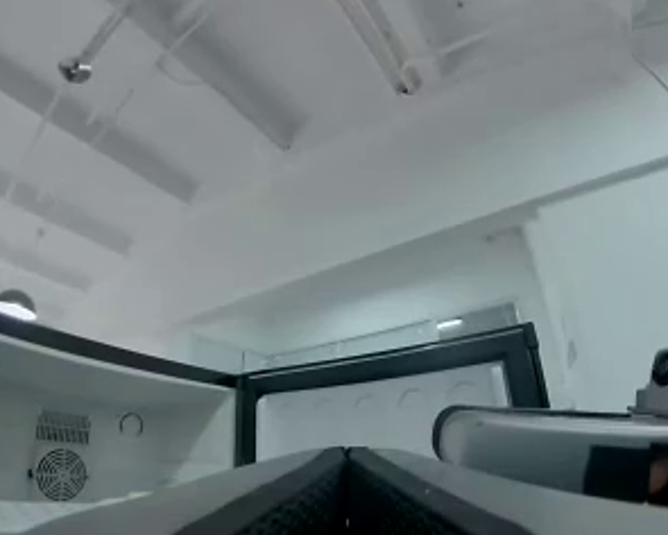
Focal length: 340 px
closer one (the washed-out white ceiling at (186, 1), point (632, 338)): Point (632, 338)
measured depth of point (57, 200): 3.61 m
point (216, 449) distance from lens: 0.54 m
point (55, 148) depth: 3.01 m
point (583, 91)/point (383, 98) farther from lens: Point (383, 98)
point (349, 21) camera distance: 2.22 m
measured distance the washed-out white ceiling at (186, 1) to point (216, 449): 3.01 m
